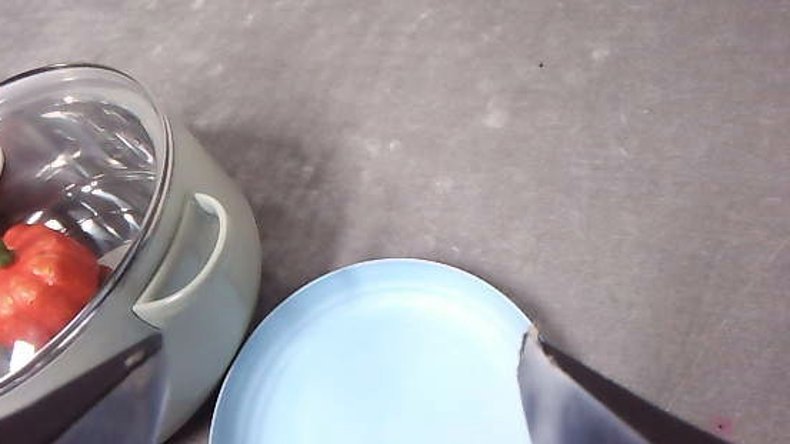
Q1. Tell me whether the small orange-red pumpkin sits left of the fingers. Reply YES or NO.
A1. YES

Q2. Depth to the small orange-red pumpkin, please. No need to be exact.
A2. 0.37 m, roughly.

